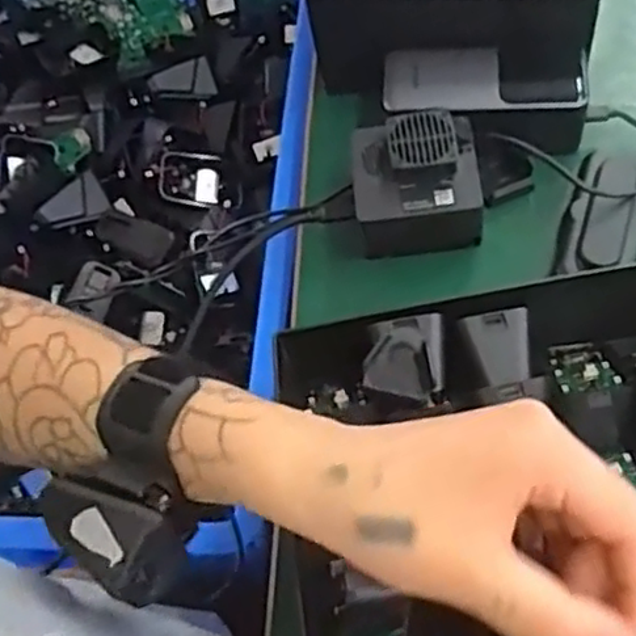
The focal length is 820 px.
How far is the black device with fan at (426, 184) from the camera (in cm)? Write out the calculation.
Edge pixels: (419, 111), (419, 253)
True size ≈ 9.0 cm
Size in the image = 253 - 111 = 142 px
Depth = focal length * true size / size in the image = 820 * 9.0 / 142 = 52.0 cm
